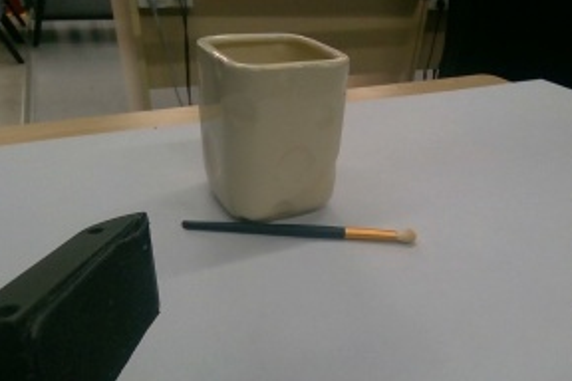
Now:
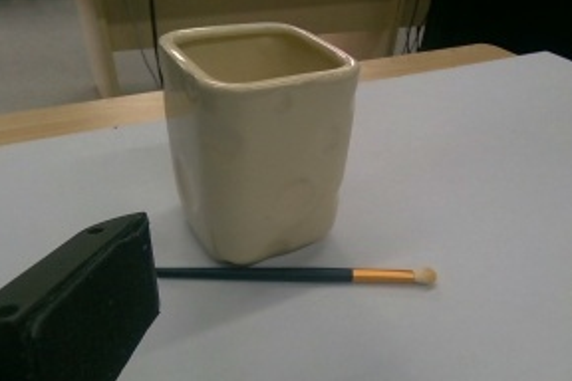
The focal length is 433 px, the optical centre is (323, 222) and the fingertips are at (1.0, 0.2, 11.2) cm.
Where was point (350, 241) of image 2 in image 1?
[346, 210]
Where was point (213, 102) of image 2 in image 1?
[236, 78]
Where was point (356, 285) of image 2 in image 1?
[348, 241]
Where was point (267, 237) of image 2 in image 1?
[273, 197]
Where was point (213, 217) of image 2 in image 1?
[232, 179]
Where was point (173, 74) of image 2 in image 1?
[208, 64]
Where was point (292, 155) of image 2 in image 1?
[295, 126]
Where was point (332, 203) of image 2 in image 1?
[330, 174]
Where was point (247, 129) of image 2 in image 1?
[260, 101]
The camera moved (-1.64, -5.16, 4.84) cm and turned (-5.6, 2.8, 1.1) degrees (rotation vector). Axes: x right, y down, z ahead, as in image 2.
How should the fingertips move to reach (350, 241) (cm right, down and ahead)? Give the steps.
Same point in image 1: (346, 210)
Lens distortion: small
With the camera's turn undone = (346, 210) rotated by (5.6, -2.8, -1.1) degrees = (324, 167)
Shift in y = 167 - 241 = -74 px
Pixels from centre = 167 - 222 = -55 px
Depth = (focal length * move down - pixels from centre * move ahead) / shift = (433 * (-5.16) - (-55) * 4.84) / (-74) = (-2234.28 - (-266.2)) / (-74) = -1968.08 / (-74) = 26.6 cm
Right of the camera = (x - centre x) * depth / focal length = (350 - 323) * 26.6 / 433 = 1.7 cm
Down from the camera = (y - centre y) * depth / focal length = (241 - 222) * 26.6 / 433 = 1.2 cm
From the fingertips = (right, down, depth) - fingertips = (1.7, 1.2, 26.6) - (1.0, 0.2, 11.2) = (0.7, 1.0, 15.4) cm
Between the fingers? no
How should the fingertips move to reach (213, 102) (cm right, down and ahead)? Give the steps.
Same point in image 1: (236, 78)
Lens distortion: small
With the camera's turn undone = (236, 78) rotated by (5.6, -2.8, -1.1) degrees = (207, 29)
Shift in y = 29 - 102 = -73 px
Pixels from centre = 29 - 222 = -193 px
Depth = (focal length * move down - pixels from centre * move ahead) / shift = (433 * (-5.16) - (-193) * 4.84) / (-73) = (-2234.28 - (-934.12)) / (-73) = -1300.16 / (-73) = 17.8 cm
Right of the camera = (x - centre x) * depth / focal length = (213 - 323) * 17.8 / 433 = -4.5 cm
Down from the camera = (y - centre y) * depth / focal length = (102 - 222) * 17.8 / 433 = -4.9 cm
From the fingertips = (right, down, depth) - fingertips = (-4.5, -4.9, 17.8) - (1.0, 0.2, 11.2) = (-5.5, -5.1, 6.6) cm
Between the fingers? no
